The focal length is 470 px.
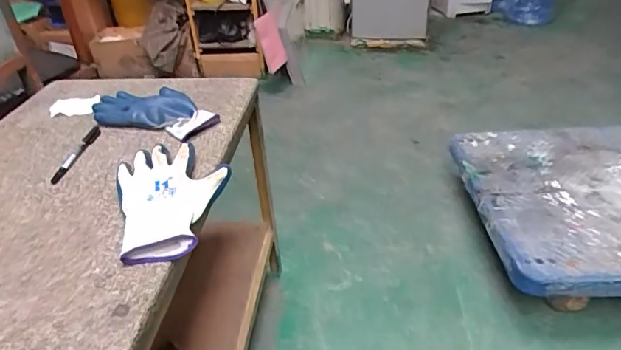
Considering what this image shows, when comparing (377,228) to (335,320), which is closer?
(335,320)

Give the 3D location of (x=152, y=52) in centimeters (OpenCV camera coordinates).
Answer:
(-68.9, -53.2, 206.3)

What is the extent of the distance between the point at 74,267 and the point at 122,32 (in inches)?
74.57

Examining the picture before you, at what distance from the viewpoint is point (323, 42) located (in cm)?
255.0

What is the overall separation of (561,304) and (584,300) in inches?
1.82

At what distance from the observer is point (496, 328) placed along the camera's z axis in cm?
104.6

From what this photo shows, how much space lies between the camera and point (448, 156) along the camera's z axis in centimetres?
149.7

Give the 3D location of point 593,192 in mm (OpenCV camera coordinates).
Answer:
(684, 42, 1146)

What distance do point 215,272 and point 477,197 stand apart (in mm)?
662

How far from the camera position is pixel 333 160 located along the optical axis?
5.483ft

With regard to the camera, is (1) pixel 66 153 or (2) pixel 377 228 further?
(2) pixel 377 228

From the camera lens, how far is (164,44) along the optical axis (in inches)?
79.64

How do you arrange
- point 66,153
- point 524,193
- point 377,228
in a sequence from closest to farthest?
1. point 66,153
2. point 524,193
3. point 377,228

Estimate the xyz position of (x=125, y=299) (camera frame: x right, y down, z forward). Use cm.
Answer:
(-18.4, 12.3, 47.0)

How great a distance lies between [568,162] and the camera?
126.2cm

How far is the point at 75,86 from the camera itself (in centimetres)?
89.5

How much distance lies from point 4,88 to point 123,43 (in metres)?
1.040

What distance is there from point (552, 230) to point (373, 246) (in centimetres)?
42.3

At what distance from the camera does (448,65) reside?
2.226 meters

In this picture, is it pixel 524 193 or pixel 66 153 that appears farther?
pixel 524 193

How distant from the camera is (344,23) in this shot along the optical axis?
2.725 m

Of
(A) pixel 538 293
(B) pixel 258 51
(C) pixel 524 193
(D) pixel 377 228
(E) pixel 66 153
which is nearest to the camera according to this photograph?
(E) pixel 66 153

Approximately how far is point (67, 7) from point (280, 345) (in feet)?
3.496
